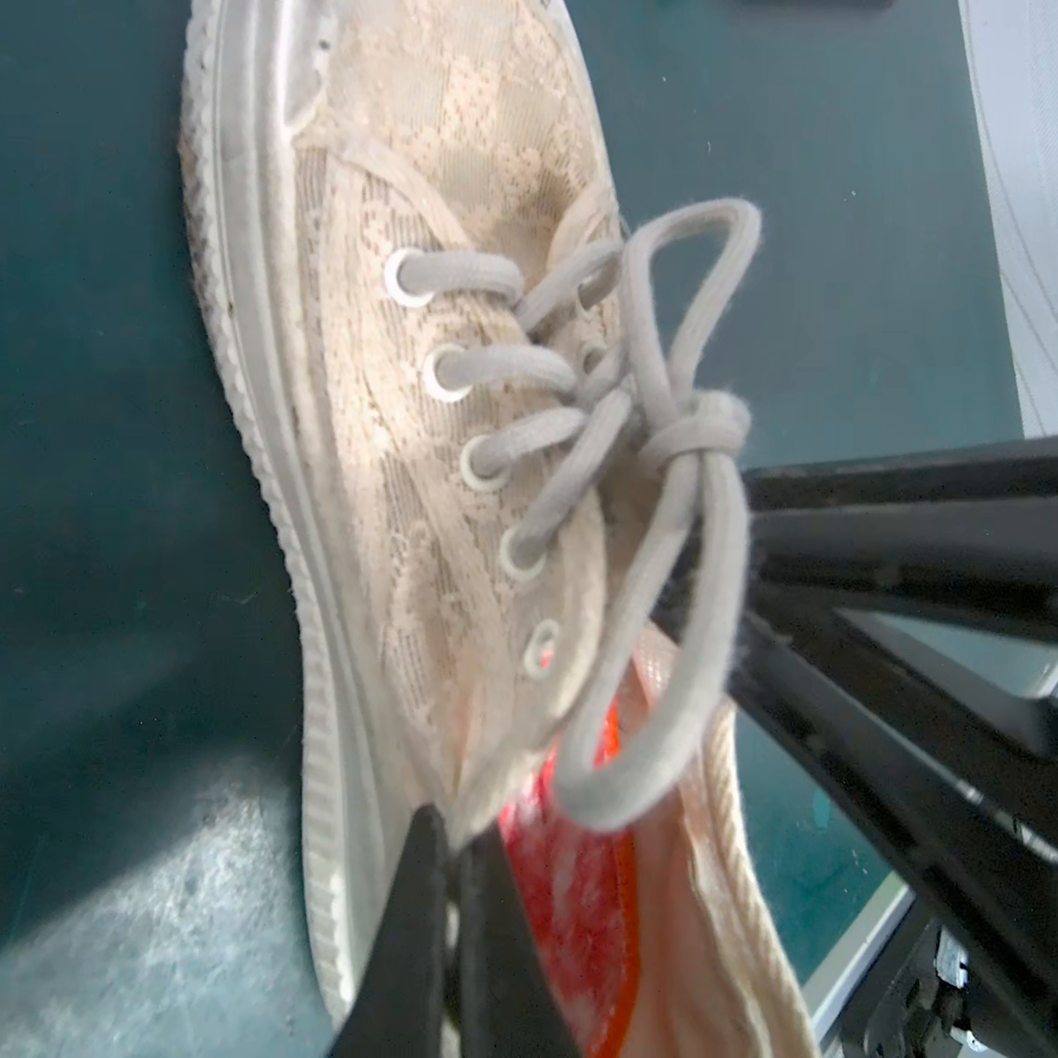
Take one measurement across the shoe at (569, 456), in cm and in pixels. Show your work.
Actual span ≈ 8.9 cm
Edge pixels: (269, 509), (747, 425)
Span in the image = √((747 − 269)² + (509 − 425)²) = 485 px
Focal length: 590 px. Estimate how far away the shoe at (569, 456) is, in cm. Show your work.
Depth = focal length × actual span / span in the image = 590 × 8.9 / 485 = 10.8 cm
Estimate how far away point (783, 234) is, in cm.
25.2
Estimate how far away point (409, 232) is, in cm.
11.3
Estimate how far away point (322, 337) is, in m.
0.105
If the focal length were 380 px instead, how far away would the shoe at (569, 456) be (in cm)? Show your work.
Depth = focal length × actual span / span in the image = 380 × 8.9 / 485 = 7.0 cm
